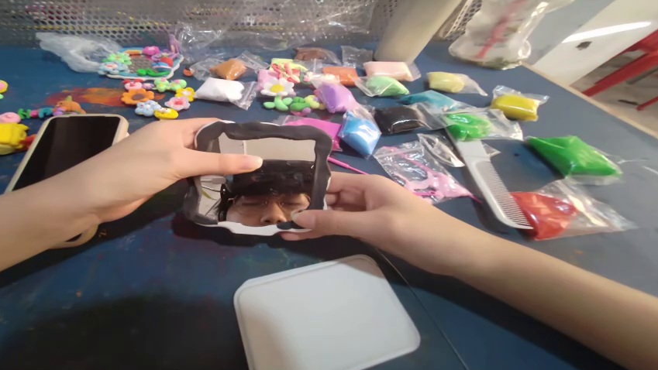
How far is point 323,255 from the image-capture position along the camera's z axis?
0.215m

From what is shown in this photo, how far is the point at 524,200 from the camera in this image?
0.283m

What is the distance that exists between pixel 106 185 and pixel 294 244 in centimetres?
14.8

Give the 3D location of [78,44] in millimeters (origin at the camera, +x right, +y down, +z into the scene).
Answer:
(-359, -268, 238)

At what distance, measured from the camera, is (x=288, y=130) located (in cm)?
17.3

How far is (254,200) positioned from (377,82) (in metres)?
0.285

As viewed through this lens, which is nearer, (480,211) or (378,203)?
(378,203)

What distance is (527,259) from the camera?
0.190 m

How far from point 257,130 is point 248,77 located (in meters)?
0.234

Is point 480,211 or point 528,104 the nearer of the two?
point 480,211

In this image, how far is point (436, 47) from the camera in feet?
1.632

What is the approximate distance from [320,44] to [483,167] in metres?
0.367

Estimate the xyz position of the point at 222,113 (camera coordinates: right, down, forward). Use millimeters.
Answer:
(-129, -116, 273)

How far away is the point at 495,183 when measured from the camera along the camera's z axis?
29.0 centimetres

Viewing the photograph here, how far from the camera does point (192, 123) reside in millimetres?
157

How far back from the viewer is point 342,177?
0.187m

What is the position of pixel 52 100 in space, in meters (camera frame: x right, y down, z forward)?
(-0.346, -0.135, 0.214)

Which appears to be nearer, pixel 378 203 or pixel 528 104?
pixel 378 203

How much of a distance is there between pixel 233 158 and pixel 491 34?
1.681 feet

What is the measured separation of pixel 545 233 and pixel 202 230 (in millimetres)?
279

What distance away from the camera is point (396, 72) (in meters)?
0.378
